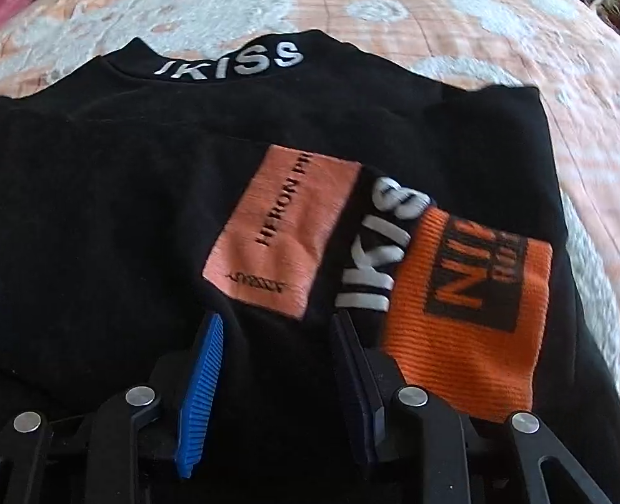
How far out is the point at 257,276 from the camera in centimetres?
13.0

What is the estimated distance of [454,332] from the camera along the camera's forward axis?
0.11 m

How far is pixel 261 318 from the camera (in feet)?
0.40

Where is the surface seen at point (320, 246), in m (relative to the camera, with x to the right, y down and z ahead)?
(0.004, -0.002, 0.136)

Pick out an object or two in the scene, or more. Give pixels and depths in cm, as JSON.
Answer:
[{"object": "orange cuff", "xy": [469, 313], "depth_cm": 10.8}]

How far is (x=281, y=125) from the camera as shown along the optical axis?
178 millimetres

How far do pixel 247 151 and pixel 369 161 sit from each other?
55 millimetres

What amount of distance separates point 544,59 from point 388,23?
0.472 feet

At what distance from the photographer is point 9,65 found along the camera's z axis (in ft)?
0.95

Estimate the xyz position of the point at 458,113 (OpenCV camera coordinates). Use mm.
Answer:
(78, -70, 178)

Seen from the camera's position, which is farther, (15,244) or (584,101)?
(584,101)

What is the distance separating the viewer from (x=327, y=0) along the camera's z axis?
1.034ft

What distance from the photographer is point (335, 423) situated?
0.348 feet

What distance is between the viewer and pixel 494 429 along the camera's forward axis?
90 mm

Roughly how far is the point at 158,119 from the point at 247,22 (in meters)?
0.16

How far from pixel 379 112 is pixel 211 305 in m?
0.13

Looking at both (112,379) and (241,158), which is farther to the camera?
(241,158)

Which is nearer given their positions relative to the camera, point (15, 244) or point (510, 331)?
point (510, 331)
